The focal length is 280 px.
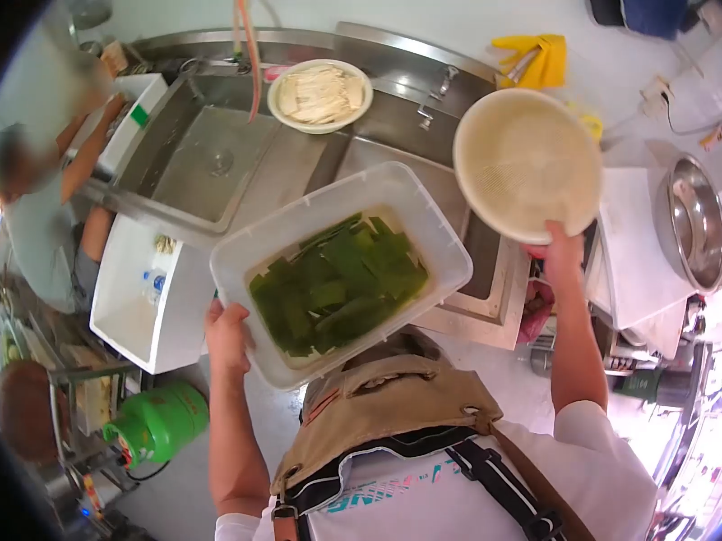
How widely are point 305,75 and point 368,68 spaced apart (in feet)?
0.721

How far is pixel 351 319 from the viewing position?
1.721 ft

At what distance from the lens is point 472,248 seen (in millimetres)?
795

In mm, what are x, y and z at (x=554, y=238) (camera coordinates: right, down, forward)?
(292, -48, 348)

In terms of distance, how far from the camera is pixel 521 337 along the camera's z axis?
1148mm

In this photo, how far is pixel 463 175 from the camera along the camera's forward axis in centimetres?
44.0

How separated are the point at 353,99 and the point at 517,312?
0.652m

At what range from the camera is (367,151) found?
965 mm

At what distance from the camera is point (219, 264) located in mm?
380

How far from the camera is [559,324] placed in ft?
1.112

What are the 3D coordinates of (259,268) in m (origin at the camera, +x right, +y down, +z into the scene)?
(-0.198, -0.004, 0.514)

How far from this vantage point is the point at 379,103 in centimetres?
78.2

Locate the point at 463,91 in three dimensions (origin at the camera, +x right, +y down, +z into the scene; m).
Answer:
(0.283, -0.515, 0.635)

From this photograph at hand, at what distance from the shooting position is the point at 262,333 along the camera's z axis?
1.480ft
